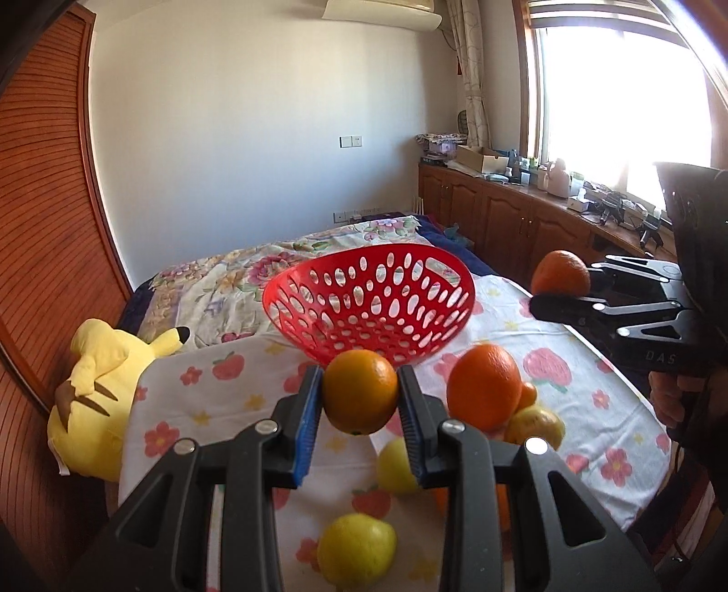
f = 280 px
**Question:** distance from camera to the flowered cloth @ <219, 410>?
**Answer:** 28.7 cm.

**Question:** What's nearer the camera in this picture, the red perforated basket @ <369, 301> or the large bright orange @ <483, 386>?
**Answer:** The large bright orange.

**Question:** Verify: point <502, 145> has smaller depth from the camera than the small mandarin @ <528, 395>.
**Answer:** No.

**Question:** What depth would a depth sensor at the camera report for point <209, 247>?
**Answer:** 189.2 cm.

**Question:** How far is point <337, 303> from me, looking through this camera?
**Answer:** 41.6 cm.

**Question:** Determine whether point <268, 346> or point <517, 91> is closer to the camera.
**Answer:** Point <268, 346>.

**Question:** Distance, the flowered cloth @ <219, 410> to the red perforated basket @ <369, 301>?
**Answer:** 26.5 cm.

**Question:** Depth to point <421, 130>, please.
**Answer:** 195.5 cm.

